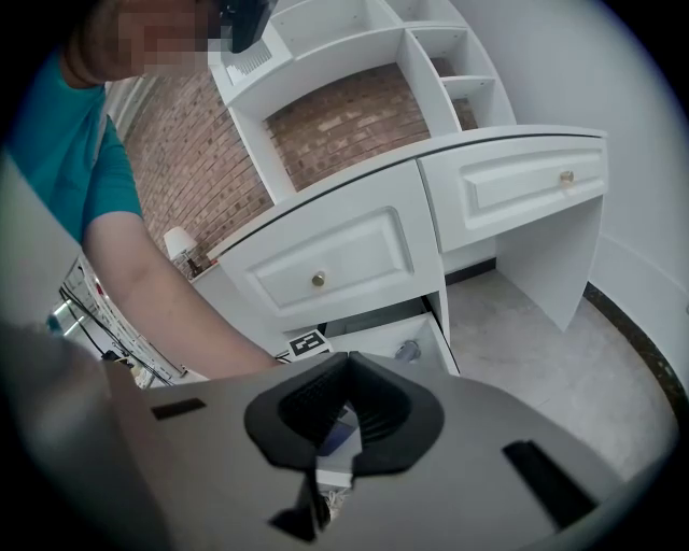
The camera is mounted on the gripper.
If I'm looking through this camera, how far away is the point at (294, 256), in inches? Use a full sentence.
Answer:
In camera coordinates, the point at (294, 256) has a depth of 9.8 inches.
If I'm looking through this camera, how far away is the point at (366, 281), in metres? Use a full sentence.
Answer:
From the lens, the point at (366, 281) is about 0.265 metres away.
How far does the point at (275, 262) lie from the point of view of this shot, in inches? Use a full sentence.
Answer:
The point at (275, 262) appears at a camera distance of 10.2 inches.
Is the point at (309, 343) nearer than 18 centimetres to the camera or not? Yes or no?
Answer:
No.
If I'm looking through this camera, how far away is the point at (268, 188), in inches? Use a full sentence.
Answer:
Measured from the camera, the point at (268, 188) is 20.4 inches away.
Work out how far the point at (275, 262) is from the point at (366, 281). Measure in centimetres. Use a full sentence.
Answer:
The direct distance between the point at (275, 262) and the point at (366, 281) works out to 15.5 centimetres.
